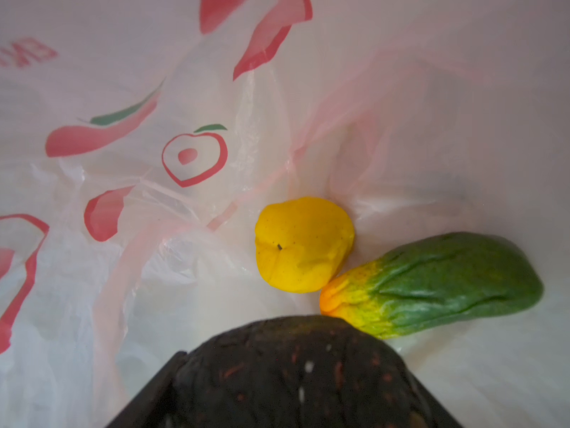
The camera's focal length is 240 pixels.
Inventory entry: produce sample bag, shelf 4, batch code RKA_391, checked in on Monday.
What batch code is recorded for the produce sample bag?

Batch code RKA_391

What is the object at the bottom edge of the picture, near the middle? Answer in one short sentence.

It is a dark, rounded object with a rough, bumpy surface.

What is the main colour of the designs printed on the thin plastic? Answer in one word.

Red

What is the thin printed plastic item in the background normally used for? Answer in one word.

Carrying

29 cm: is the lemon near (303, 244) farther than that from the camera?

No

